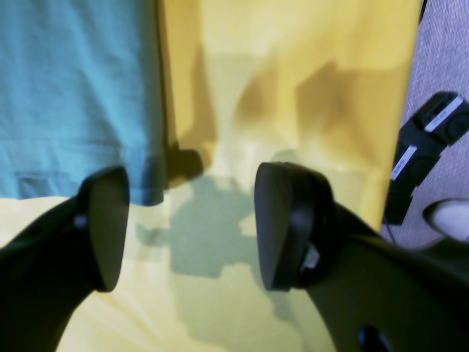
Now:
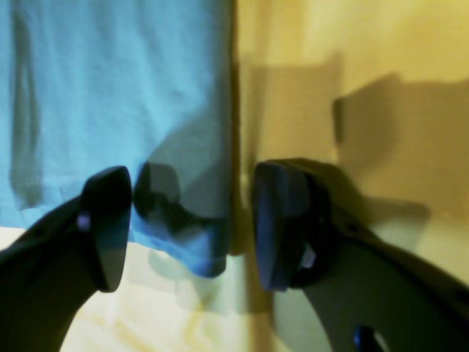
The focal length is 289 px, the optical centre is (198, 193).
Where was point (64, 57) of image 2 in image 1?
[1, 29]
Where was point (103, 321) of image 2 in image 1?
hidden
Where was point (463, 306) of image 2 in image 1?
on the gripper
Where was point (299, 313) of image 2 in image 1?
[224, 239]
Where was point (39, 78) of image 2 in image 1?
out of view
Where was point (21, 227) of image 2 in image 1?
out of view
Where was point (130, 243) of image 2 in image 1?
hidden
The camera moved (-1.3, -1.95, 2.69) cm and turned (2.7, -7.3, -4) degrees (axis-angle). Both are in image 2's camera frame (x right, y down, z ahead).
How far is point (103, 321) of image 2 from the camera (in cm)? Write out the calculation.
Same point in image 1: hidden, so can't triangulate
Depth ~ 17.8 cm
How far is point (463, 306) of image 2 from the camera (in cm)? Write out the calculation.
Same point in image 1: it moves with the camera, so can't triangulate
Depth ~ 5.0 cm
